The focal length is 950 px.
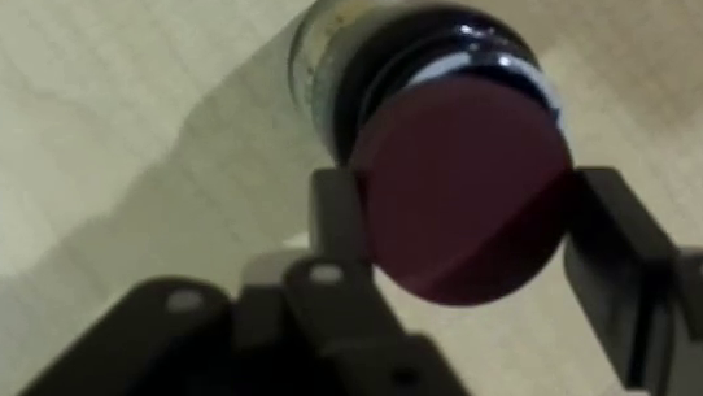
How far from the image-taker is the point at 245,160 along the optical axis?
260 mm

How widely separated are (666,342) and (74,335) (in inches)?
7.08

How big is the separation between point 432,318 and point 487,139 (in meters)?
0.127

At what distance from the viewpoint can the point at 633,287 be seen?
141 millimetres

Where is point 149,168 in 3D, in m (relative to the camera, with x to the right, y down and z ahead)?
(-0.055, -0.008, 0.255)

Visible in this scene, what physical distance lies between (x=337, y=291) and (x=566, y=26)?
16.5 cm

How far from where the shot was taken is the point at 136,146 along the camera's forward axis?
25.2cm

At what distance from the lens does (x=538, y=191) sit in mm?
171

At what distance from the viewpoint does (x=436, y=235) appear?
0.558 feet

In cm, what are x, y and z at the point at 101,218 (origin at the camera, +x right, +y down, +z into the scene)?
(-6.8, 0.6, 25.7)

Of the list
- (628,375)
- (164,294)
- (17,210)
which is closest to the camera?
(164,294)

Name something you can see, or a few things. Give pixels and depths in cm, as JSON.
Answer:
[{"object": "lid", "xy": [461, 173], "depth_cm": 16.8}]

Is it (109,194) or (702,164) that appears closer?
(109,194)

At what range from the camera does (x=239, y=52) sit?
250 mm

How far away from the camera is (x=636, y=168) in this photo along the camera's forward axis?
28.3 cm

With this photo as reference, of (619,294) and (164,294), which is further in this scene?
(619,294)

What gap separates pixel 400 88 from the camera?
171mm

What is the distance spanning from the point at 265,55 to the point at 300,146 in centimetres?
2.7
